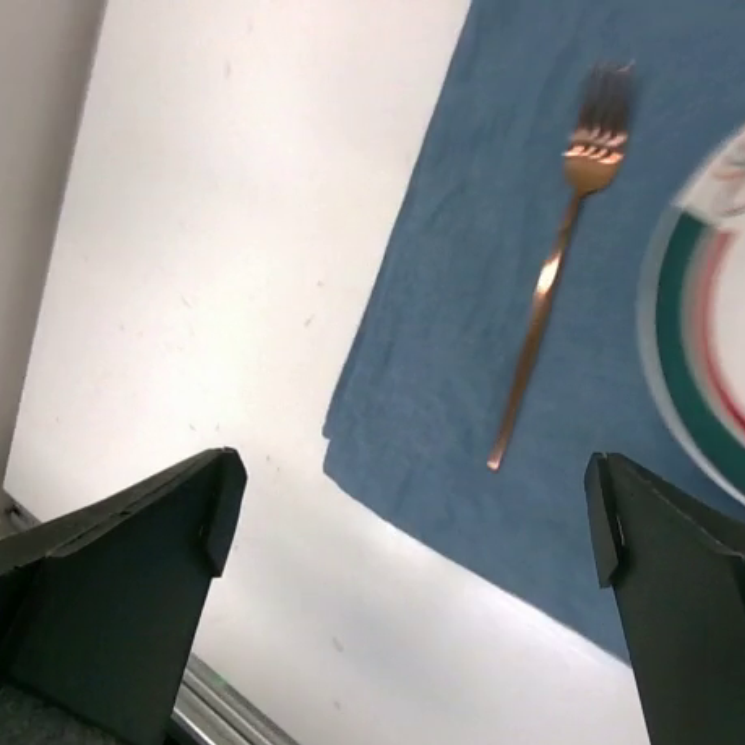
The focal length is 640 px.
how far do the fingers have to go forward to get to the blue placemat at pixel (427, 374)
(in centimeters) 15.7 cm
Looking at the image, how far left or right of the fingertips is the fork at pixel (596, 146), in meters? Right by 0.084 m
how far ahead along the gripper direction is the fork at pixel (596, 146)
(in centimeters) 21.2 cm
